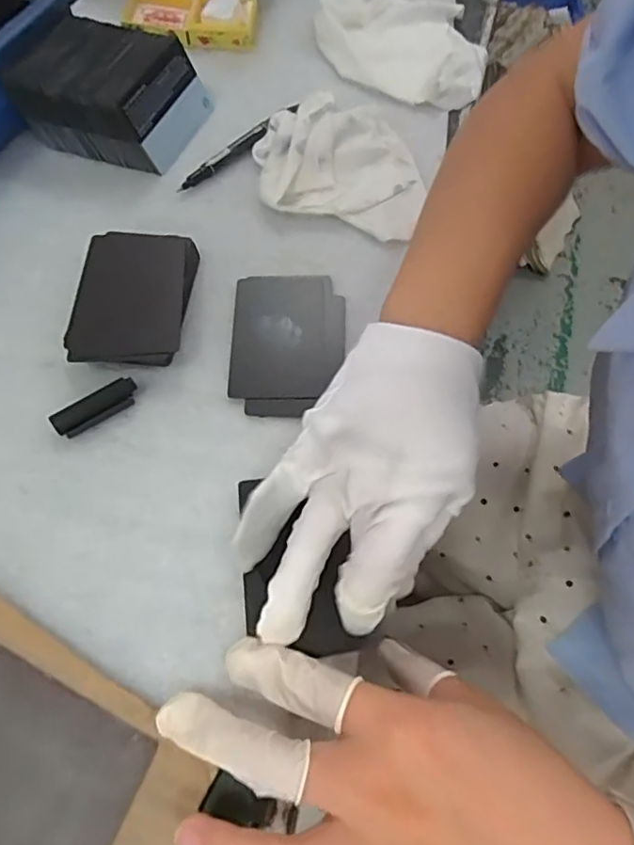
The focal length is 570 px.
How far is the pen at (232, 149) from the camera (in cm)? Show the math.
Opposite edges: (180, 190), (298, 105)
Actual span across the line of sight: about 10.6 cm
Apparent span = sqrt((298 - 180)^2 + (190 - 105)^2) = 145 px
Distance = focal length * actual span / apparent span = 570 * 10.6 / 145 = 41.7 cm
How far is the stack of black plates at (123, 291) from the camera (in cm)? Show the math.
Opposite edges: (67, 360), (193, 242)
Actual span across the line of sight: about 10.2 cm
Apparent span = sqrt((193 - 67)^2 + (360 - 242)^2) = 173 px
Distance = focal length * actual span / apparent span = 570 * 10.2 / 173 = 33.6 cm
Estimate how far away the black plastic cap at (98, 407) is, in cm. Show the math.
Opposite edges: (54, 430), (136, 386)
Actual span across the line of sight: about 5.0 cm
Apparent span = sqrt((136 - 54)^2 + (430 - 386)^2) = 93 px
Distance = focal length * actual span / apparent span = 570 * 5.0 / 93 = 30.6 cm
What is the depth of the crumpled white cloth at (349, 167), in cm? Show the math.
Opposite edges: (254, 144), (426, 194)
Actual span across the line of sight: about 12.7 cm
Apparent span = sqrt((426 - 254)^2 + (194 - 144)^2) = 179 px
Distance = focal length * actual span / apparent span = 570 * 12.7 / 179 = 40.4 cm
